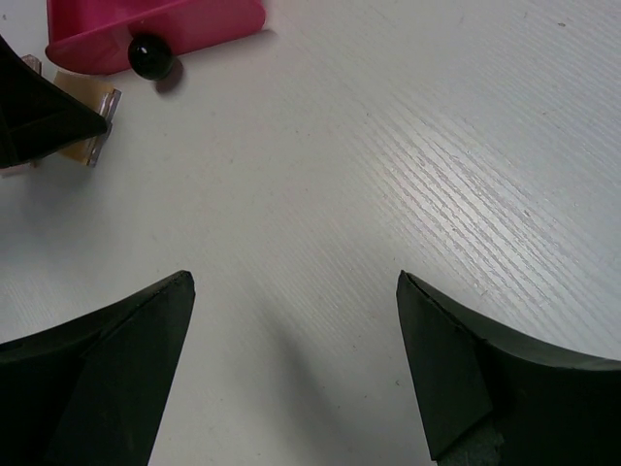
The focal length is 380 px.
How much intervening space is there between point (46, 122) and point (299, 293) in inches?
8.31

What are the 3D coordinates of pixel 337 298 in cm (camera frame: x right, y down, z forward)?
(1.6, 3.6, 23.0)

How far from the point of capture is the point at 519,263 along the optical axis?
0.20m

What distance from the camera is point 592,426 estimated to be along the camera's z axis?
52 millimetres

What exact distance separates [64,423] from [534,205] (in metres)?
0.22

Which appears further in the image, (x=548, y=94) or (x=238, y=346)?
(x=238, y=346)

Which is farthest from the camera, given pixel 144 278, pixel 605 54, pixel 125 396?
pixel 144 278

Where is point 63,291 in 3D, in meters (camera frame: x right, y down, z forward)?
(-0.202, 0.043, 0.308)

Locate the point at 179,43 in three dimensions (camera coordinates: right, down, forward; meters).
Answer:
(-0.096, -0.143, 0.275)

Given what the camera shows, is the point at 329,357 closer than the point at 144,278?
Yes

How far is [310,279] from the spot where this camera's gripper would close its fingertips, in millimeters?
88

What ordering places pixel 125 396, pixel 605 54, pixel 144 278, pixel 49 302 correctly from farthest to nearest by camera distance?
pixel 49 302 → pixel 144 278 → pixel 605 54 → pixel 125 396

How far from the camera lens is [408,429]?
8.20 inches

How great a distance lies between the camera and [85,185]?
0.31 meters

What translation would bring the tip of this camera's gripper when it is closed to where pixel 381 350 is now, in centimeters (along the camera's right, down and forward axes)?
(4.7, 4.8, 6.8)

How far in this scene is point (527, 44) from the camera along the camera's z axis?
209mm

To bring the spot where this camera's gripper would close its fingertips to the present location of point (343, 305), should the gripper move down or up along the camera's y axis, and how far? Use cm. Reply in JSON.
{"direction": "down", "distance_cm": 2.3}

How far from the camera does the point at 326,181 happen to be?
241 millimetres

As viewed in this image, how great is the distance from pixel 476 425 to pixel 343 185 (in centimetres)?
17.3

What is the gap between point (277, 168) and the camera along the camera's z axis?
9.98 inches

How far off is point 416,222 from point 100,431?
18.1 centimetres

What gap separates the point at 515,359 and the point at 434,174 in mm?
165

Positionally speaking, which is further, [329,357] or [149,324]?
[329,357]

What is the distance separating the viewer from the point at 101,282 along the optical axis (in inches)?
11.62

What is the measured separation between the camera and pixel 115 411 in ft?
0.30

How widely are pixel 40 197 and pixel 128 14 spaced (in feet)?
0.57

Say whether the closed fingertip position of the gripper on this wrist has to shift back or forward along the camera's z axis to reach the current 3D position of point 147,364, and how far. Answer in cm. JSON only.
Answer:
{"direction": "back", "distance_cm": 4.1}
